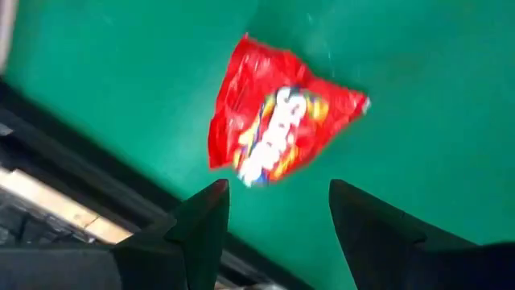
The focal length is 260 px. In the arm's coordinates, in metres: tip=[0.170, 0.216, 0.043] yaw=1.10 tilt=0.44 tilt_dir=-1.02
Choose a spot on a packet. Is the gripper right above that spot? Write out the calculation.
Packet: pixel (278, 121)
Where the gripper would land: (292, 150)
Offset right in the image ≈ -0.009 m
Offset up in the image ≈ 0.013 m
Image right, in the arm's axes = (cos(yaw), sin(yaw)) = (cos(1.10), sin(1.10)) = (0.454, 0.891)
Image up, in the arm's axes = (-sin(yaw), cos(yaw)) = (-0.891, 0.454)
Move = offset right · image right + offset up · image up = -0.009 · (0.454, 0.891) + 0.013 · (-0.891, 0.454) = (-0.016, -0.002) m
Target = tip + move = (0.170, 0.216) + (-0.016, -0.002) = (0.154, 0.214) m
Distance to move = √((-0.016)² + (-0.002)²) = 0.016 m
Lined up (within 0.02 m)? 0.016 < 0.02, so yes
